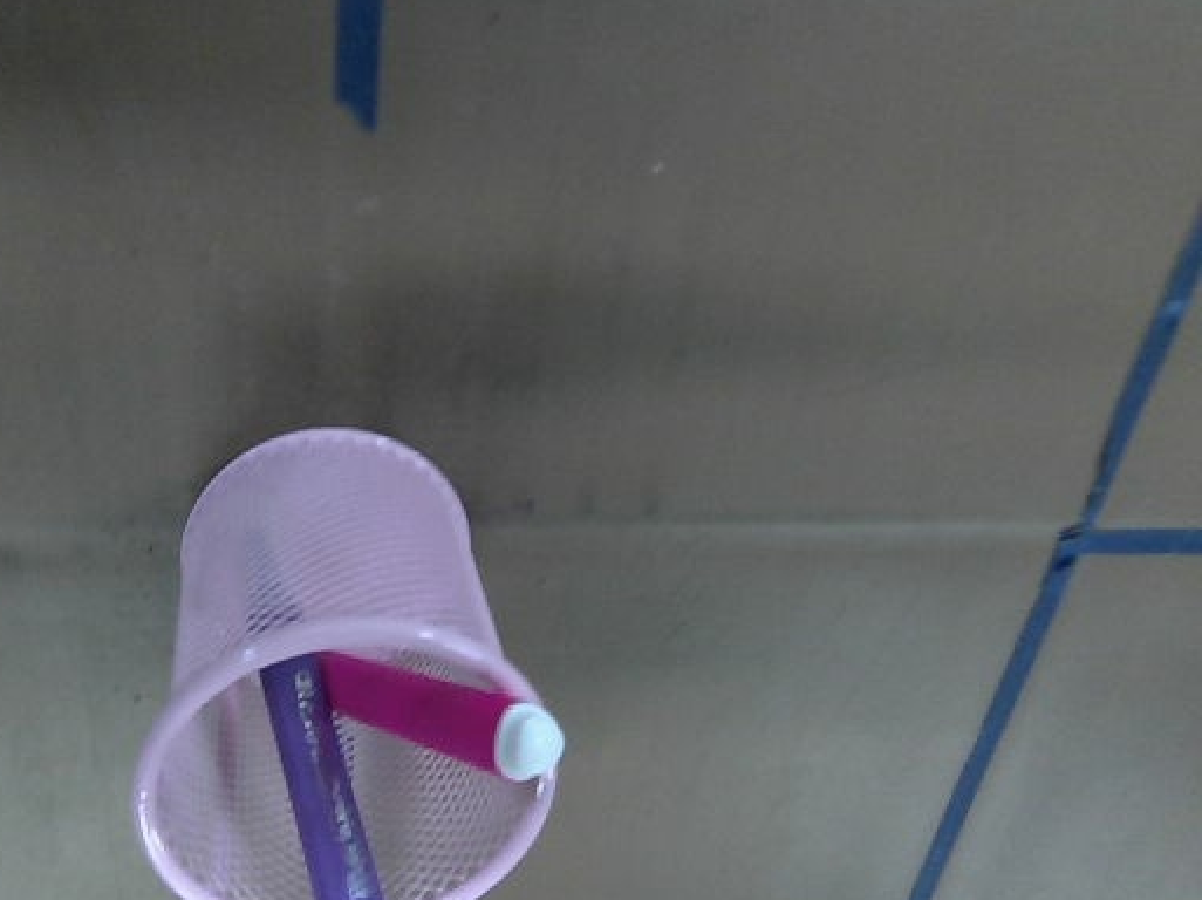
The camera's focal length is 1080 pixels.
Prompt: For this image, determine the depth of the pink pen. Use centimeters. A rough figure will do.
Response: The camera is 22 cm from the pink pen.

